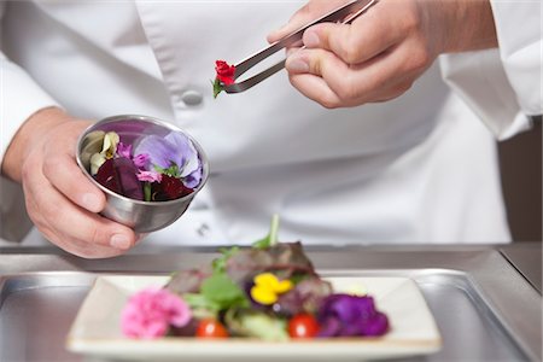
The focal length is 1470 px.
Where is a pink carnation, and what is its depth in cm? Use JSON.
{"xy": [153, 314], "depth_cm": 88.7}
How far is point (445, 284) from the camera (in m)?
1.091
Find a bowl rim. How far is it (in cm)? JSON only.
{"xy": [146, 121], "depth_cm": 106.5}
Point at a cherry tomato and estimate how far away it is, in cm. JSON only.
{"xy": [210, 328], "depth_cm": 88.8}
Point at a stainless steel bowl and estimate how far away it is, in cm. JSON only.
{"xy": [122, 203], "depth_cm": 102.9}
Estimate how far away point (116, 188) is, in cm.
103.7
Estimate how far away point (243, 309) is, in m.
0.907
